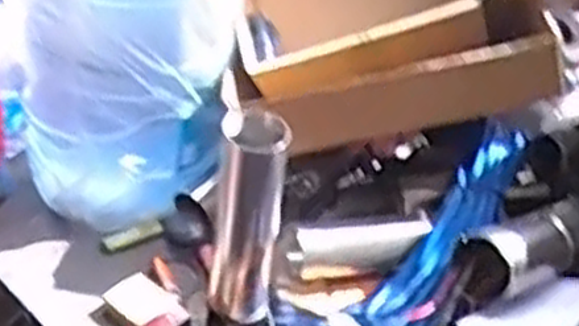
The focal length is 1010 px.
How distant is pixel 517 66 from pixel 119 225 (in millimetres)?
515

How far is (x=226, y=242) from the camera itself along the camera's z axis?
3.555ft

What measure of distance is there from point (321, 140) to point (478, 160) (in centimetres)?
18.7

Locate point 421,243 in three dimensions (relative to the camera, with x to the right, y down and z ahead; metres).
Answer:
(0.146, 0.090, 1.160)

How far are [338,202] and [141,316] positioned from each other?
299 millimetres

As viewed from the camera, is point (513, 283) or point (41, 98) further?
point (41, 98)

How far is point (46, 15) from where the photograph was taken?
3.779 ft

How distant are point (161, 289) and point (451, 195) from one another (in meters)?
0.35

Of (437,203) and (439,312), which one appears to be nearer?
(439,312)

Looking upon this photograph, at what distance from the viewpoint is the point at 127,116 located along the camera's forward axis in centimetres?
119.6

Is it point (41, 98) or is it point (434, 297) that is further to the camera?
point (41, 98)

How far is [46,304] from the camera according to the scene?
1.16 meters

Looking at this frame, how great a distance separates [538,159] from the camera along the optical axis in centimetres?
121.5

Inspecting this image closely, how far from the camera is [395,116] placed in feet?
3.81

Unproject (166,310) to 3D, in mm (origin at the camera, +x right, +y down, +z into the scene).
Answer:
(-140, 169, 1146)

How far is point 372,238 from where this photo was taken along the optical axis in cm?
117.8

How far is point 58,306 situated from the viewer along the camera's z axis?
3.809 ft

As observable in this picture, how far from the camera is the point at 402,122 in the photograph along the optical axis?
1173 millimetres

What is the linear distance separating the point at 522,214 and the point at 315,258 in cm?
24.5

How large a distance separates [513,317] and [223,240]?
308mm

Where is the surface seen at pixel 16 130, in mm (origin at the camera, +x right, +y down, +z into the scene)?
(-370, -45, 1334)
